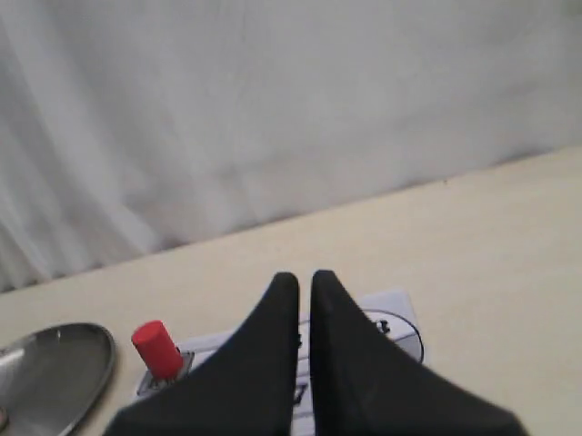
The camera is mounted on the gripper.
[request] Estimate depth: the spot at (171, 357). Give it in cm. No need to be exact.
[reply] 47 centimetres
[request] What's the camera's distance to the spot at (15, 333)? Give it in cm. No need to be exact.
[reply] 66 centimetres
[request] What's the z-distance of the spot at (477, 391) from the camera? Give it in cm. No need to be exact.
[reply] 35 centimetres
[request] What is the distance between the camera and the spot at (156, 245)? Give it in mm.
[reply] 771 millimetres
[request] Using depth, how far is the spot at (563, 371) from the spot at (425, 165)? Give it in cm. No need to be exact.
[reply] 39 centimetres
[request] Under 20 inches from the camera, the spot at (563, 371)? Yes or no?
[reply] yes
